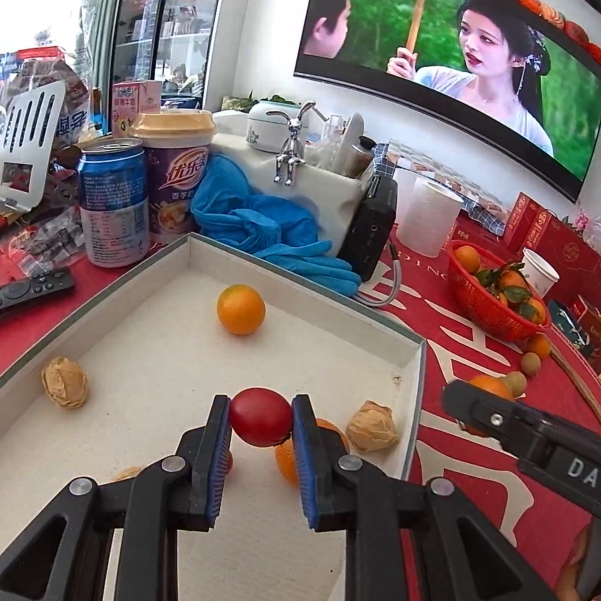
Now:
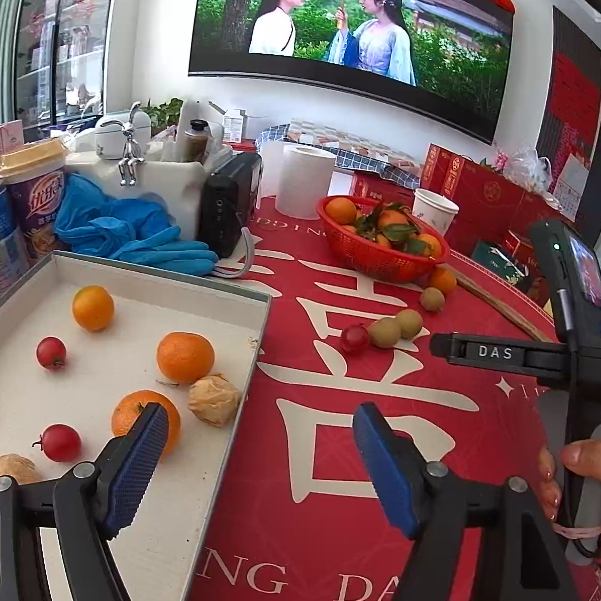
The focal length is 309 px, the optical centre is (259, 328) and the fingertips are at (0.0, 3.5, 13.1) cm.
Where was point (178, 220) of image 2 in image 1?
[328, 234]
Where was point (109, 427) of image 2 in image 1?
[270, 450]
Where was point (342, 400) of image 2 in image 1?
[464, 449]
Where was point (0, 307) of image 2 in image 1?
[125, 282]
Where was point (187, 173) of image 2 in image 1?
[348, 189]
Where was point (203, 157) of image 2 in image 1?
[362, 175]
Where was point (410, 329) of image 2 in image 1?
[518, 392]
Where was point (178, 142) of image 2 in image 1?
[341, 154]
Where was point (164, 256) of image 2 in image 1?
[315, 269]
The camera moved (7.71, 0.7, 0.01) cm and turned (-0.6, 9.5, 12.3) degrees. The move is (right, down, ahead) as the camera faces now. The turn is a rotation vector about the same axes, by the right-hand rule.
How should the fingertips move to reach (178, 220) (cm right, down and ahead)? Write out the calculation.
Same point in image 1: (328, 234)
Lens distortion: too large to triangulate
Estimated depth ≈ 29.0 cm
Right of the camera ≈ -8.2 cm
Down from the camera ≈ -10.8 cm
Offset = (right, down, depth) - fingertips = (-8.2, -10.8, 29.0) - (0.0, 3.5, 13.1) = (-8.2, -14.3, 15.9) cm
Between the fingers? no
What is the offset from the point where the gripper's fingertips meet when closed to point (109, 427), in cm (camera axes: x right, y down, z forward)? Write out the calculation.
Same point in image 1: (270, 450)
Lens distortion: too large to triangulate
Estimated depth ≈ 16.3 cm
Right of the camera ≈ -9.0 cm
Down from the camera ≈ 6.0 cm
Offset = (right, down, depth) - fingertips = (-9.0, 6.0, 16.3) - (0.0, 3.5, 13.1) = (-9.0, 2.5, 3.2) cm
Between the fingers? no
